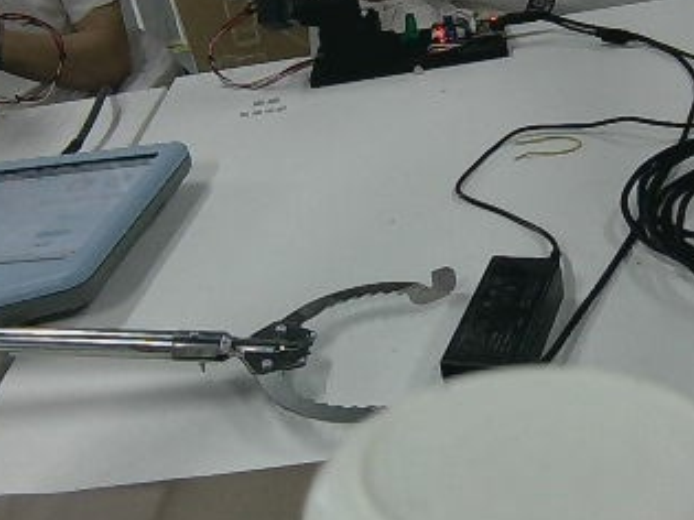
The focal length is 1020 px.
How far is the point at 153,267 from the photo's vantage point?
784 millimetres

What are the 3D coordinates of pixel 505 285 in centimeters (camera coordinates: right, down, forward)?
(9.5, 1.5, 61.3)

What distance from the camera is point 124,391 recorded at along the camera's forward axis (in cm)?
66.3

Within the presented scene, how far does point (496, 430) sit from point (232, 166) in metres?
0.782

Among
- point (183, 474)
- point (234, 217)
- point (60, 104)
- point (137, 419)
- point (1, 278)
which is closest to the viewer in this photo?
point (183, 474)

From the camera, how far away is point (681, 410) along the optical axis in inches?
5.28

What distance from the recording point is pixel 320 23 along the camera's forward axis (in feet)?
3.300

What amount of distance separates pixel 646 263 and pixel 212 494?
0.331 meters

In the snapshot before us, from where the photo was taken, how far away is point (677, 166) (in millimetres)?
720

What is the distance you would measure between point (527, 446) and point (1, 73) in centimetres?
114.6

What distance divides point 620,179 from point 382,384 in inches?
10.22

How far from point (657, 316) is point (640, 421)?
491 mm

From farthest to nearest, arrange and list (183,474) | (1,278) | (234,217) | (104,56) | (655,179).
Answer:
(104,56), (234,217), (1,278), (655,179), (183,474)

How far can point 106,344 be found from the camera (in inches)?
25.71

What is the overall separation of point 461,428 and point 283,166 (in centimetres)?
75.4

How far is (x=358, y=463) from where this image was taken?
0.132 meters

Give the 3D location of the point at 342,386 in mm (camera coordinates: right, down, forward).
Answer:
(-2, 75, 617)

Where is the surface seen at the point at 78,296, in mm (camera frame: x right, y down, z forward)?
(-184, 25, 736)

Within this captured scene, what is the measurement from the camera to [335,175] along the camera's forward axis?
847 millimetres

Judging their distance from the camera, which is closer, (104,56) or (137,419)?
(137,419)

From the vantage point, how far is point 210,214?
0.835 meters

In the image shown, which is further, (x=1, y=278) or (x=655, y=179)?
(x=1, y=278)

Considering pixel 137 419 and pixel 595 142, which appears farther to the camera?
pixel 595 142
